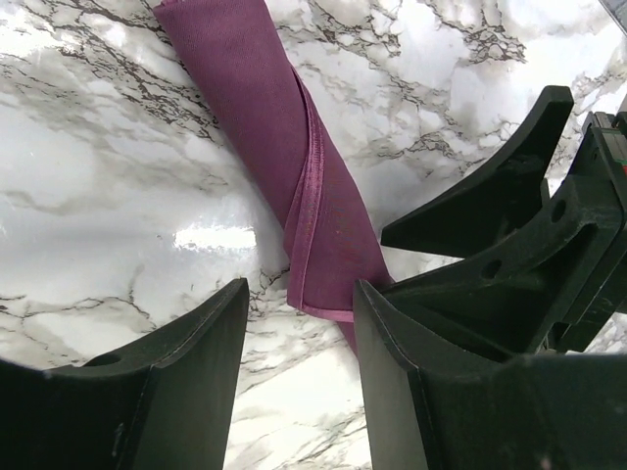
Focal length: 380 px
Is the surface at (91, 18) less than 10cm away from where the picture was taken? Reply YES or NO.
NO.
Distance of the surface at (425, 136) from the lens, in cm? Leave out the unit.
24.4
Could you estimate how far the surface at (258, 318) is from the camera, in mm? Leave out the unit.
220
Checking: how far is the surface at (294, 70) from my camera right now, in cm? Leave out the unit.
16.6
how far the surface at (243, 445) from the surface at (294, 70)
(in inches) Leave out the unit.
8.8
